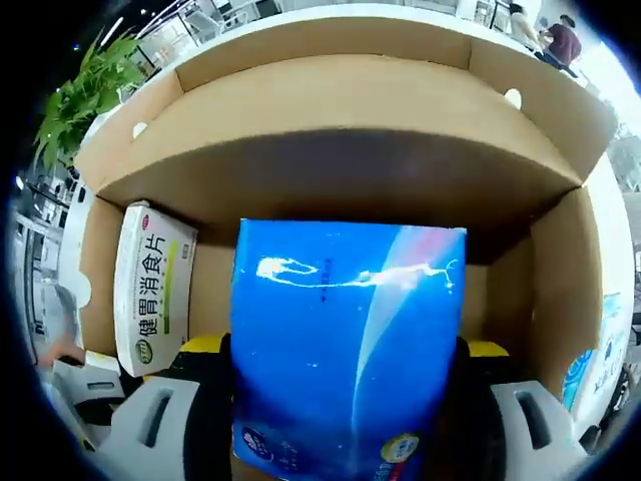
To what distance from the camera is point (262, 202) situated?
9.7cm

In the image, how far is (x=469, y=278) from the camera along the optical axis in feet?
0.377

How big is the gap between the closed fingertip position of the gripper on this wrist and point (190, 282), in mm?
133

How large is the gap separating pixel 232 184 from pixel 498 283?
15.3 centimetres

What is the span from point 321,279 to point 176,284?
0.441ft

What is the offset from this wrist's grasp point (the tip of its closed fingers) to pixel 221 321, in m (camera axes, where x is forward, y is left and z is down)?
(0.004, 0.093, 0.000)

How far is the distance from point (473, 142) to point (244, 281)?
8.4 centimetres

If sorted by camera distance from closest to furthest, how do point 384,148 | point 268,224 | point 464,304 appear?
point 384,148 → point 268,224 → point 464,304

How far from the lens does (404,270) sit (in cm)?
6.4

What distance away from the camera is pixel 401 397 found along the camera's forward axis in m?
0.057

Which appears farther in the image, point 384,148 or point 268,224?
point 268,224

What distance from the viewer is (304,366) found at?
0.061 m

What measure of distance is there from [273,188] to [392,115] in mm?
55

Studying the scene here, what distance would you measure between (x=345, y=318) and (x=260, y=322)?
2.9 cm

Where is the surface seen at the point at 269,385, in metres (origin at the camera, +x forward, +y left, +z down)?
(0.062, 0.023, 0.050)

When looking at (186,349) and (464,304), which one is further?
(464,304)

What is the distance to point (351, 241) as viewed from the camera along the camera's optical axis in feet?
0.223

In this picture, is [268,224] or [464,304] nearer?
[268,224]

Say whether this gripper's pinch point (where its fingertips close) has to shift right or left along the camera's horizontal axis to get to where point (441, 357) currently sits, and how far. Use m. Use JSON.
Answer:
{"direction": "right", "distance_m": 0.026}

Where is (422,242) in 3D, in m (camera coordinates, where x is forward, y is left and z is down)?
(0.066, -0.030, -0.001)

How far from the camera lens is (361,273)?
0.065 m

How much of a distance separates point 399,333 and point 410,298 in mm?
12

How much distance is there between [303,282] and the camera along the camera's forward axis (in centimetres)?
6.7

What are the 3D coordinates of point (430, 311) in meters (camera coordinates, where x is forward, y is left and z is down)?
(0.062, -0.032, 0.022)

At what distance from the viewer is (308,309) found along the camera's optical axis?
0.212 ft

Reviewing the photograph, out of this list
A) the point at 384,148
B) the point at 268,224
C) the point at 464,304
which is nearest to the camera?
the point at 384,148
